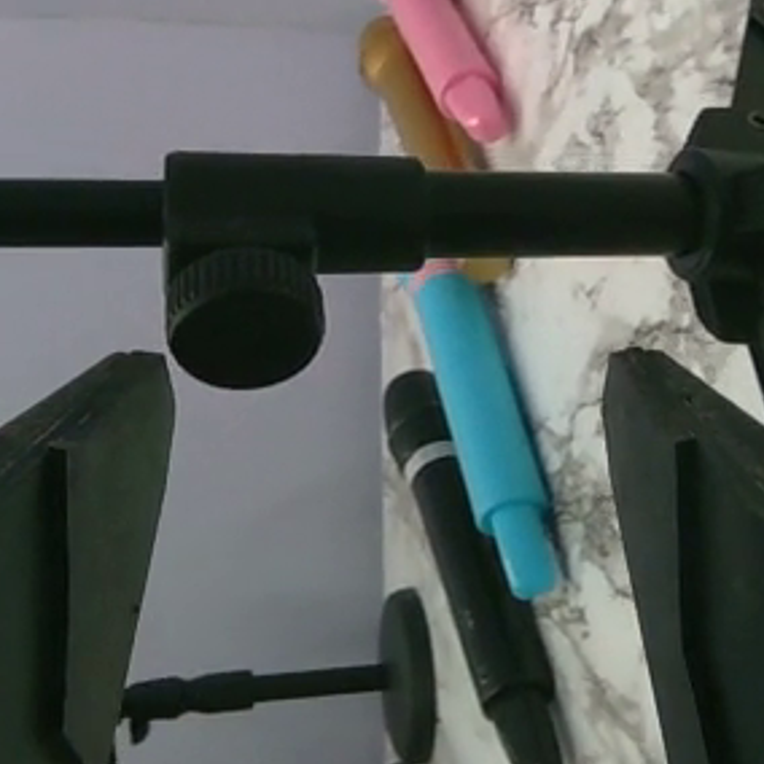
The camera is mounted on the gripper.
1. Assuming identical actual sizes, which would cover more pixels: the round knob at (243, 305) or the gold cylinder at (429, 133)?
the round knob
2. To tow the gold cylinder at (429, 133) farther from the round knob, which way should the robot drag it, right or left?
right
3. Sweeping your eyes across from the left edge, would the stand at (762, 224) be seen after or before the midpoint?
after
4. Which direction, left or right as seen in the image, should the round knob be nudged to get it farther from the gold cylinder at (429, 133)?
left
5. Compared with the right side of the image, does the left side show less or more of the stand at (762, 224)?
less
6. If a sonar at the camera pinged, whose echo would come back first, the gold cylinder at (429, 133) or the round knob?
the round knob
